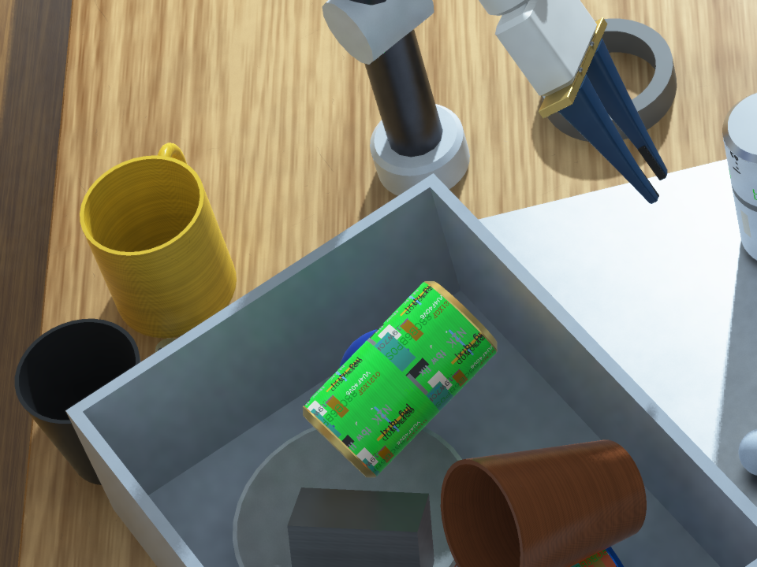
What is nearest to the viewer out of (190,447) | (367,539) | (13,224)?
(367,539)

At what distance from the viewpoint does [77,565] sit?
82.86 inches

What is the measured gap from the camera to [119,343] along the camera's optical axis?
2114mm

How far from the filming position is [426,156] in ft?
7.292

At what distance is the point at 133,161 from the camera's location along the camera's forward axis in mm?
2192

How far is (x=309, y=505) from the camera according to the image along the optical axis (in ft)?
6.489

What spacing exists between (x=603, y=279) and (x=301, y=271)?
23.2cm

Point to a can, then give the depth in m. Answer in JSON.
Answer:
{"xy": [400, 378], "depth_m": 1.955}

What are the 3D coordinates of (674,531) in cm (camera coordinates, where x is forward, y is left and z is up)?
(201.7, -19.5, -16.4)

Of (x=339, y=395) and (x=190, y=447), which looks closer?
(x=339, y=395)

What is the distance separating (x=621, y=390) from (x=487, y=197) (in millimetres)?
314

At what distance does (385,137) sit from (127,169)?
0.634ft

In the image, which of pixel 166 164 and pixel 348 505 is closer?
pixel 348 505

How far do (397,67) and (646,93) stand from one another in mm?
200

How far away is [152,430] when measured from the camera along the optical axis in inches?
81.95

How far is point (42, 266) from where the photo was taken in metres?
2.696

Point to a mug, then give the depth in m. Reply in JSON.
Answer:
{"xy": [147, 220], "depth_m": 2.241}

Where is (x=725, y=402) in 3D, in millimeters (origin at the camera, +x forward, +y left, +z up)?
(2076, -235, -81)

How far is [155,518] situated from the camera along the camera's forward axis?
6.440 ft
